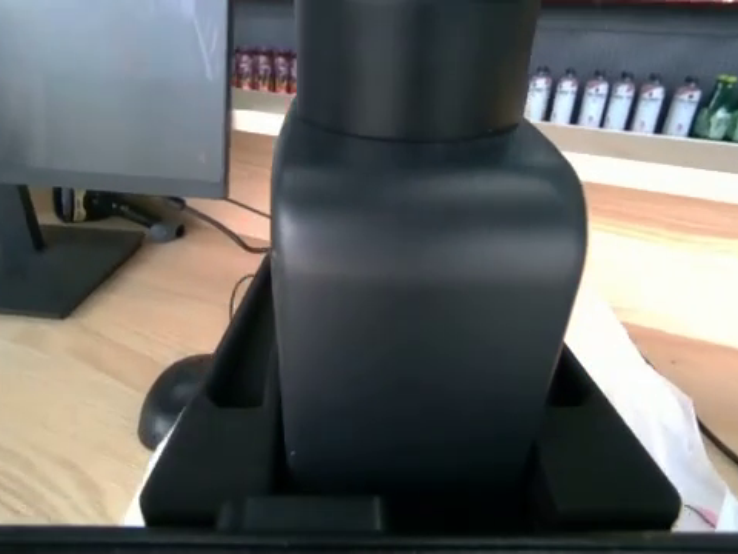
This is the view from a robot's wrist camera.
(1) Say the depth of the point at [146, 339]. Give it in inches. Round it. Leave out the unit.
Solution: 17
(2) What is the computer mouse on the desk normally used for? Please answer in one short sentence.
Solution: It is used to move the pointer and click on things on a computer screen.
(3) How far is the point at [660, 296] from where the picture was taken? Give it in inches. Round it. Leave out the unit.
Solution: 19
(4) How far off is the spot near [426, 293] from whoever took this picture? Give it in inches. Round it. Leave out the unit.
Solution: 2
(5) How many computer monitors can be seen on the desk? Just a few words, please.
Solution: One monitor
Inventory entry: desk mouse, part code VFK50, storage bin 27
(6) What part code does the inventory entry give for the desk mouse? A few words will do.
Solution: Part code VFK50
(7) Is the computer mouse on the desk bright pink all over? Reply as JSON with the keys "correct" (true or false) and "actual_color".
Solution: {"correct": false, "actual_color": "black"}
